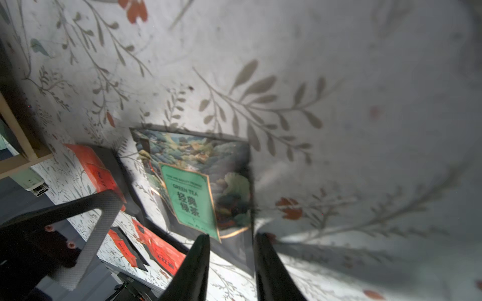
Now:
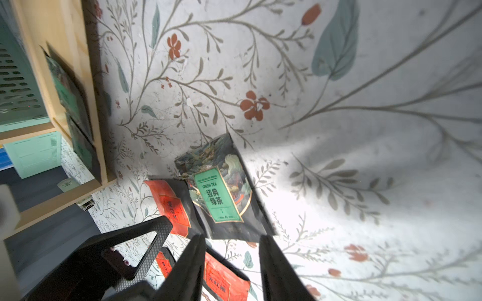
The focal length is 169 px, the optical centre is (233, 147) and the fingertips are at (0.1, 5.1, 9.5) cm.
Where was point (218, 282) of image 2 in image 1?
[165, 259]
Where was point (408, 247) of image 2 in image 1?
[349, 191]
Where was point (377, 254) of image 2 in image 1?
[313, 207]
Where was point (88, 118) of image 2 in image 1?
out of view
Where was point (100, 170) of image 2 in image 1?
[19, 142]
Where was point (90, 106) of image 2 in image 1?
out of view
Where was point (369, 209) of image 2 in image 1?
[297, 140]
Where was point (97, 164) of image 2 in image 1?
[13, 136]
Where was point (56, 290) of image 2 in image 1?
out of view
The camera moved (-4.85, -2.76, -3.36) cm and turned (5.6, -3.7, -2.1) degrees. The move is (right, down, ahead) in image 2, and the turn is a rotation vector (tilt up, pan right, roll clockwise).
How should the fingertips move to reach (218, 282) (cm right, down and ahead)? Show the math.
Same point in image 1: (165, 259)
Lens distortion: small
Corrected for the turn = (165, 259) rotated by (-5.6, 3.7, 2.1) degrees = (168, 279)
Disparity in x = 168 − 218 = -50 px
Pixels from centre = 168 − 233 = -65 px
Depth = (focal length × move right − pixels from centre × move ahead) ÷ disparity = (169 × (-4.85) − (-65) × (-3.36)) ÷ (-50) = (-819.65 − 218.4) ÷ (-50) = -1038.05 ÷ (-50) = 20.8 cm
Right of the camera ≈ -1.8 cm
Down from the camera ≈ 15.5 cm
Offset = (right, down, depth) − fingertips = (-1.8, 15.5, 20.8) − (0.1, 5.1, 9.5) = (-1.9, 10.4, 11.3) cm
Between the fingers? no
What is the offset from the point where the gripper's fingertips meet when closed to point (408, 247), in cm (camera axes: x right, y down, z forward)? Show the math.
Same point in image 1: (349, 191)
Lens distortion: small
Corrected for the turn = (349, 191) rotated by (-5.6, 3.7, 2.1) degrees = (368, 217)
Disparity in x = 368 − 408 = -40 px
Pixels from centre = 368 − 233 = 135 px
Depth = (focal length × move right − pixels from centre × move ahead) ÷ disparity = (169 × (-4.85) − 135 × (-3.36)) ÷ (-40) = (-819.65 − (-453.6)) ÷ (-40) = -366.05 ÷ (-40) = 9.2 cm
Right of the camera ≈ 9.6 cm
Down from the camera ≈ 5.1 cm
Offset = (right, down, depth) − fingertips = (9.6, 5.1, 9.2) − (0.1, 5.1, 9.5) = (9.5, 0.0, -0.3) cm
Between the fingers? no
